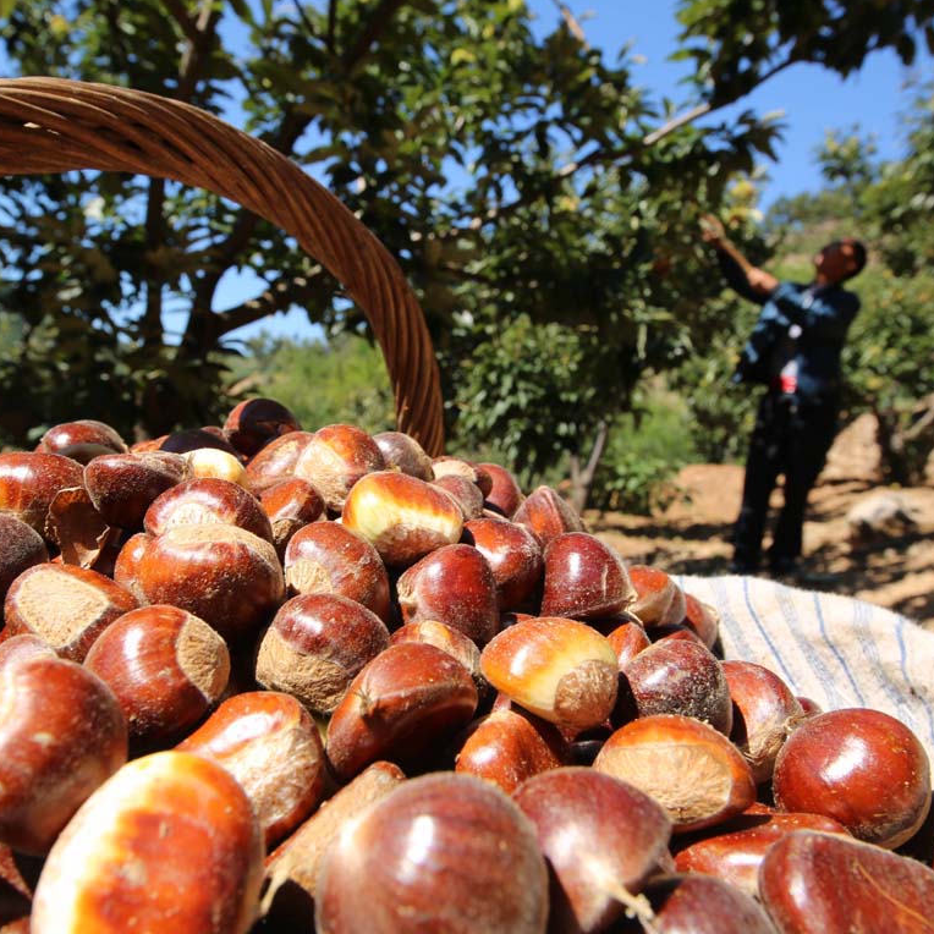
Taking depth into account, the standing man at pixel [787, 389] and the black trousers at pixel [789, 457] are 0.37 meters apart.
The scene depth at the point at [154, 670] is 1.47 meters.
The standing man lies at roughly 4.80 meters from the camera.
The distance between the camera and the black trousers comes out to 4.91 meters.
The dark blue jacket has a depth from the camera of 4.75 meters.
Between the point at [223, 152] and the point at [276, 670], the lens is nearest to the point at [276, 670].
